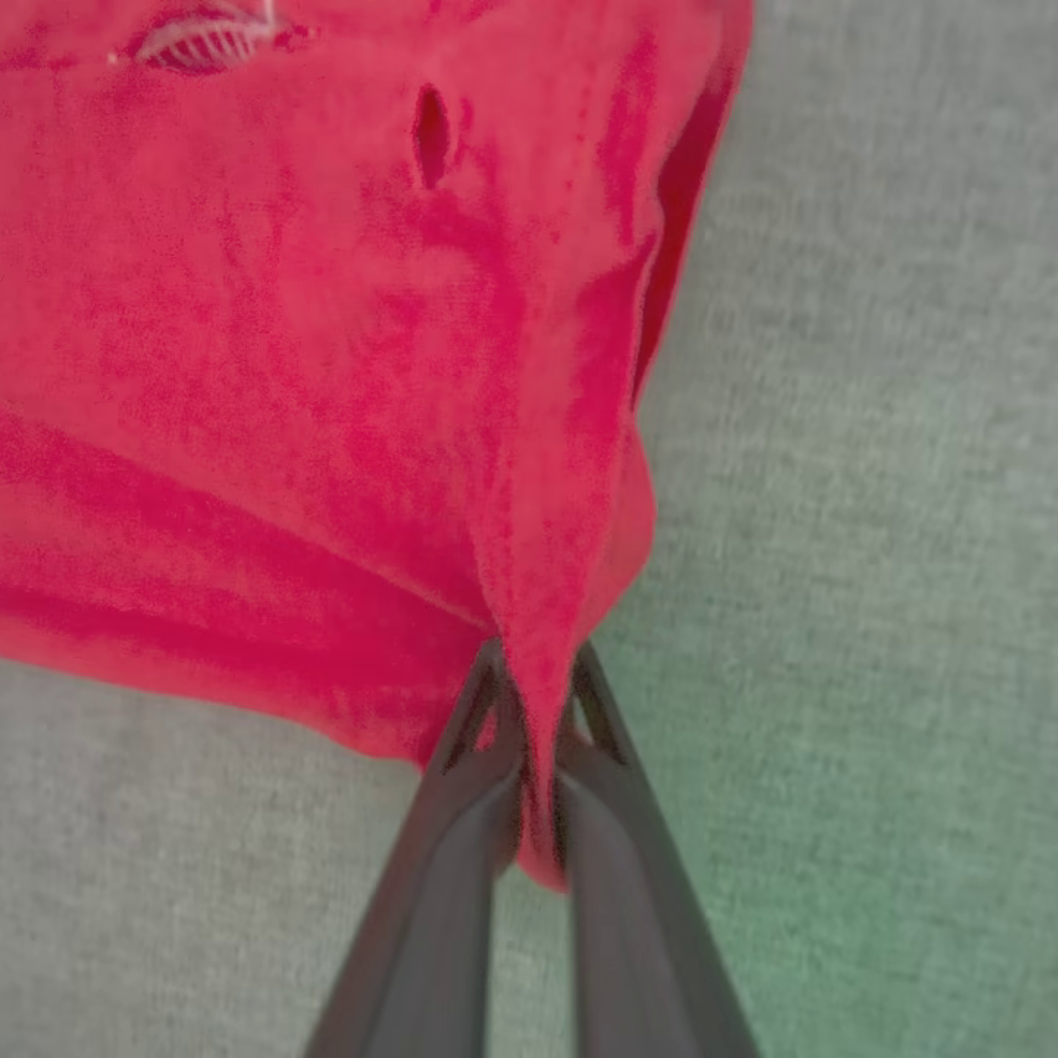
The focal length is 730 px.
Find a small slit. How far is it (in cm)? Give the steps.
Location: (428, 137)
Edges: (431, 87), (431, 182)
Size in the image = 182 − 87 = 95 px
Real size ≈ 1.2 cm
Distance = focal length × real size / size in the image = 730 × 1.2 / 95 = 9.2 cm
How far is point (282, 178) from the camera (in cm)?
9.5
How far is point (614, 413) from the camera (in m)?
0.088
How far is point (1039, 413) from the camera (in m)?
0.094
